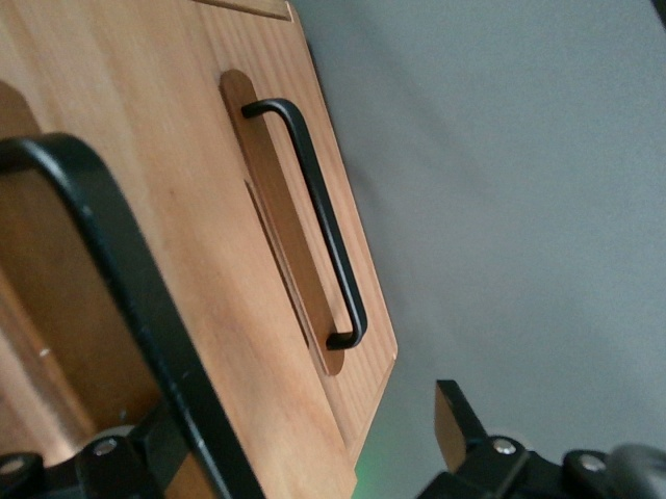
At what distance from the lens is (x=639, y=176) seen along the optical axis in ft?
0.947

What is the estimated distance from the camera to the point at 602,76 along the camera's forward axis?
274 millimetres

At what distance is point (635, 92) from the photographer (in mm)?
271

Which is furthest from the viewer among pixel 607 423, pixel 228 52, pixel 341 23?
pixel 607 423

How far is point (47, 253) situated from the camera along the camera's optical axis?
11.4 cm

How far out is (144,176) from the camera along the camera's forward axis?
16.1cm

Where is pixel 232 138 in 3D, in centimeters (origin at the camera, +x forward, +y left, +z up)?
(21.9, 5.8, 6.1)

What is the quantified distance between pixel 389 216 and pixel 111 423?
0.288m

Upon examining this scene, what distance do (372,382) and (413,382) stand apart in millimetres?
108

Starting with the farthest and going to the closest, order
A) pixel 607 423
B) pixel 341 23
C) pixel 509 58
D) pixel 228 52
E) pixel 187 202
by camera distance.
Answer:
pixel 607 423, pixel 341 23, pixel 509 58, pixel 228 52, pixel 187 202

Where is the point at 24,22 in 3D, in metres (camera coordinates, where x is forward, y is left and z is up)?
(0.127, 0.100, 0.073)

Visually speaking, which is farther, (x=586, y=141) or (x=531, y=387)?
(x=531, y=387)

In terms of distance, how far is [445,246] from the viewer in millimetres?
364

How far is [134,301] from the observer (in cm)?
10.4

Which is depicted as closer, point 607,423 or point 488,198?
point 488,198

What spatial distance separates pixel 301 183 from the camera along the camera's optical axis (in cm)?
28.1

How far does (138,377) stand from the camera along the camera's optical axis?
0.126m

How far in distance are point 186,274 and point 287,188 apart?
0.107 meters

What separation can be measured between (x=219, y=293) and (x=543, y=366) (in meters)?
0.322

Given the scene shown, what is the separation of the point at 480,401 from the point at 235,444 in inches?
13.92

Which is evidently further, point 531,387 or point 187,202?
point 531,387

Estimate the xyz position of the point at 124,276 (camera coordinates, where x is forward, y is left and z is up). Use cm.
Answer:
(10.3, 5.5, -0.7)

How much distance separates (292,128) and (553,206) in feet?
0.718
